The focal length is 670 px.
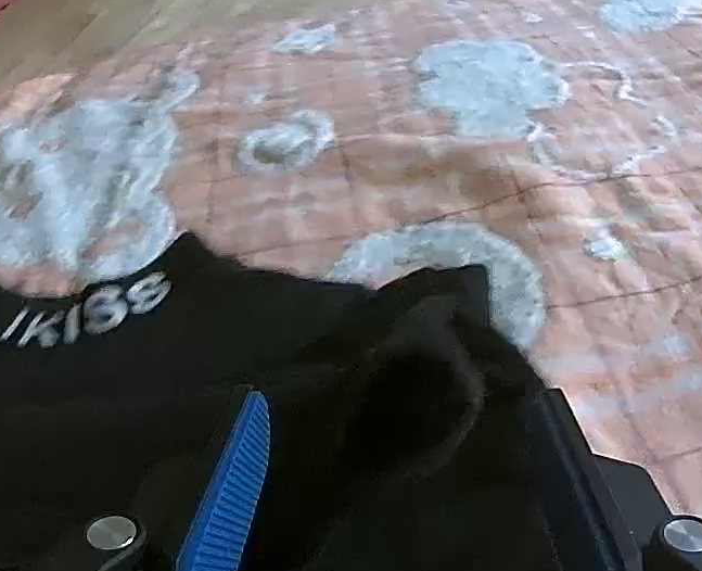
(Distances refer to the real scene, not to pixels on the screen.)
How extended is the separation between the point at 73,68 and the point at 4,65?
0.184 metres

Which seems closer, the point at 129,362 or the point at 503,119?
the point at 129,362

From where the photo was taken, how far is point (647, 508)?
80 mm

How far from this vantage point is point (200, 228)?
355 mm

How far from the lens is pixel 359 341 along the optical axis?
0.250 m

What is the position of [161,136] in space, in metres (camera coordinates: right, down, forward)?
(-0.132, -0.101, 0.441)

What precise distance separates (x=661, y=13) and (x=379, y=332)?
1.181 feet

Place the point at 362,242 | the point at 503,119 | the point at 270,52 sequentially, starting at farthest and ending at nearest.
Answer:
1. the point at 270,52
2. the point at 503,119
3. the point at 362,242

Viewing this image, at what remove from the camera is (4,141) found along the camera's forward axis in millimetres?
493

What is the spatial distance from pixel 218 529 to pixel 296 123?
35.5 centimetres

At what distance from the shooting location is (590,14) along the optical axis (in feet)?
1.490

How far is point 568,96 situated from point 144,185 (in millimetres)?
264

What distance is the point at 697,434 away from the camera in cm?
20.0

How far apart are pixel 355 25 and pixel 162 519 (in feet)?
1.679

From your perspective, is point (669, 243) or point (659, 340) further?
point (669, 243)

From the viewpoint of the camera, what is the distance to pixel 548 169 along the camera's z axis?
318mm

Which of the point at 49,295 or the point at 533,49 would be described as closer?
the point at 49,295

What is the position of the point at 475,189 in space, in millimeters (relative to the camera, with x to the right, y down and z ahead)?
(61, -47, 321)

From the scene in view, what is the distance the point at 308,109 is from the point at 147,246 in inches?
5.71

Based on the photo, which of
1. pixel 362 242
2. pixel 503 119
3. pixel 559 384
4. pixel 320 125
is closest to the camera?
pixel 559 384

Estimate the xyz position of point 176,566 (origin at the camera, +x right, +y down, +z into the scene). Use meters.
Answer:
(-0.022, 0.034, 0.075)

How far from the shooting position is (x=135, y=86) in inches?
20.68

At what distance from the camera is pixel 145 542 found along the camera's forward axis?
0.078 m
